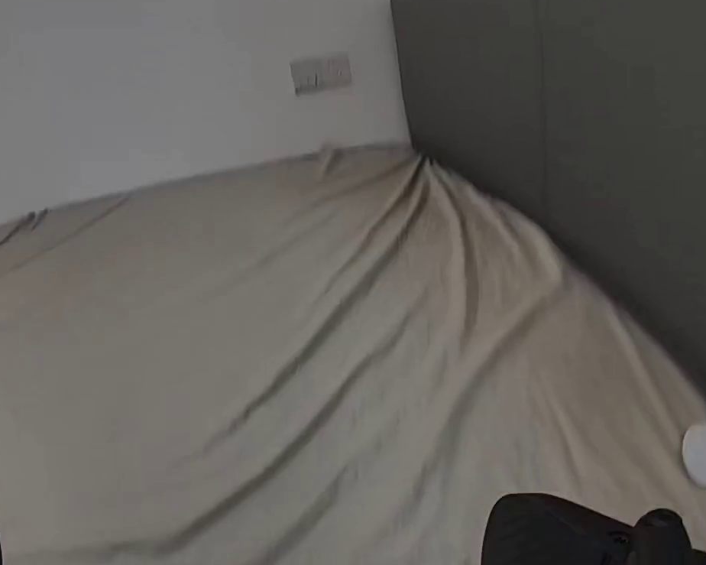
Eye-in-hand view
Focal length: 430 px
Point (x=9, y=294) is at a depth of 29.3 in.
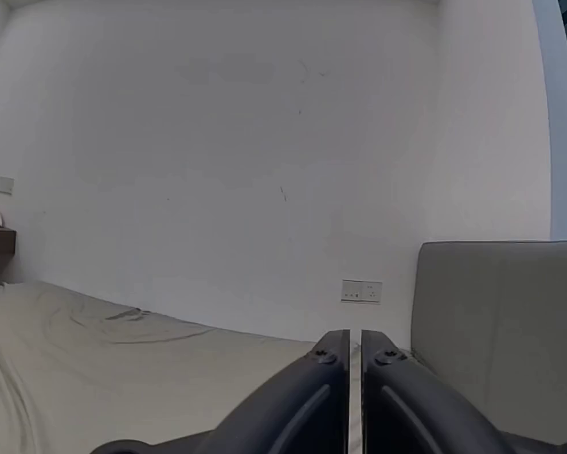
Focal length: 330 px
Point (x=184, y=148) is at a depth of 60.4 in.
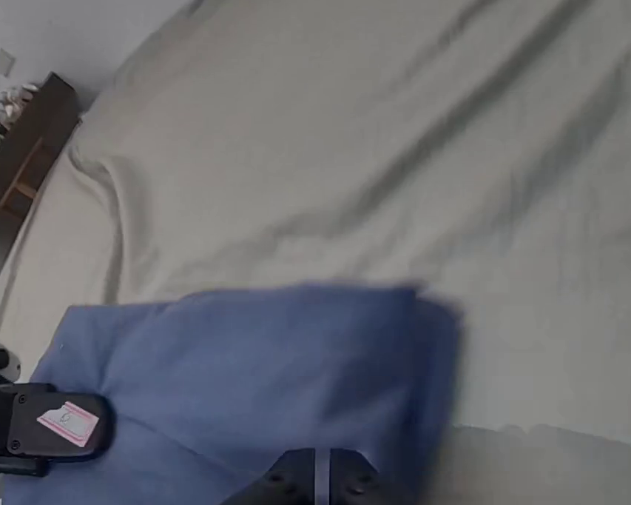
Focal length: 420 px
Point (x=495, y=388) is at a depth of 5.9 in.
